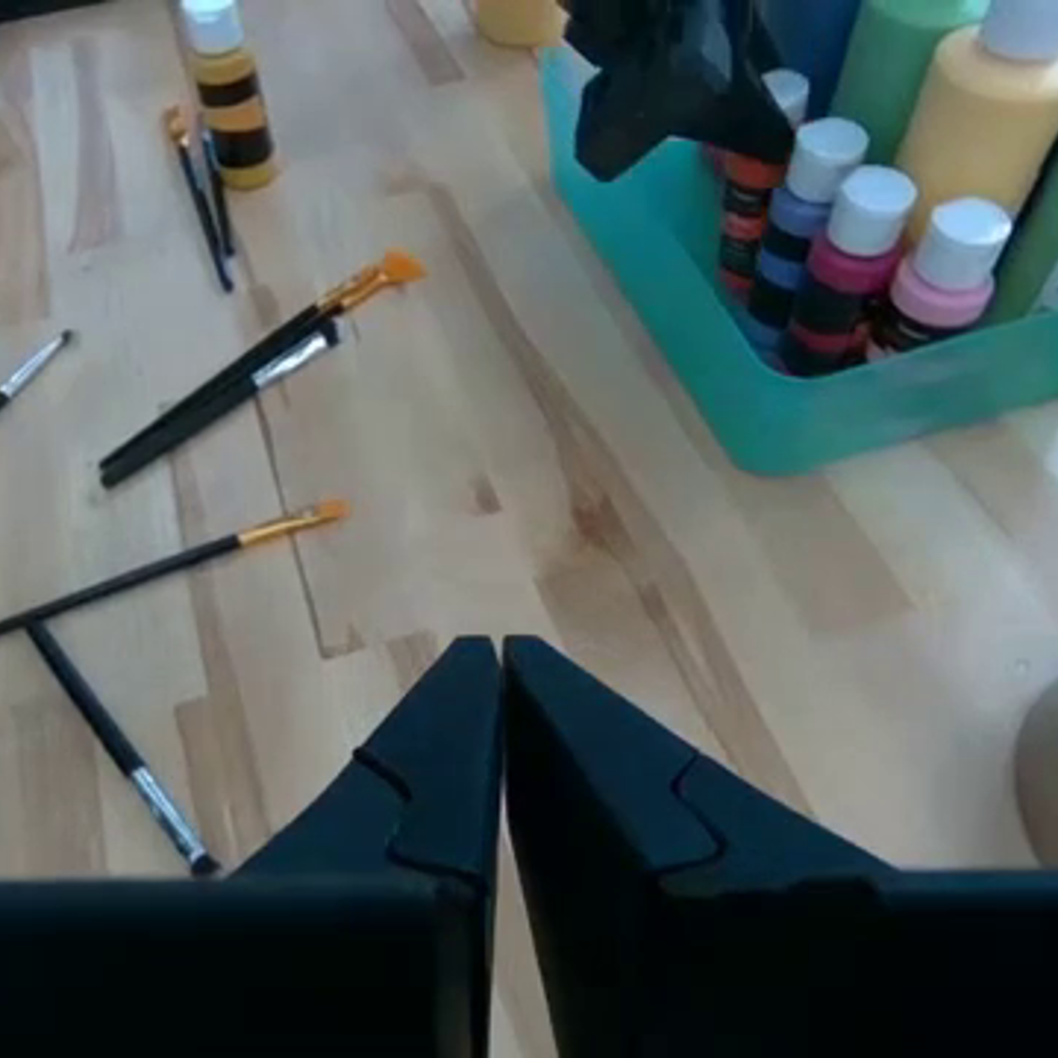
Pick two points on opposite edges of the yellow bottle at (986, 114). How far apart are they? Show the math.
True span ≈ 4.8 cm
Opposite edges: (923, 83), (1049, 146)
Span in the image = sqrt((1049 - 923)^2 + (146 - 83)^2) = 141 px
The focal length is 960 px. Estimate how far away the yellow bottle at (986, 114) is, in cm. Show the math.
Distance = focal length * true span / span in the image = 960 * 4.8 / 141 = 32.7 cm
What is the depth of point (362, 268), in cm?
48.6
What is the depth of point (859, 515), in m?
0.381
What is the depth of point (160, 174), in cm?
54.5
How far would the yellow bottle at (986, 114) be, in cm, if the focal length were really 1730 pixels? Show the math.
Distance = focal length * true span / span in the image = 1730 * 4.8 / 141 = 58.9 cm
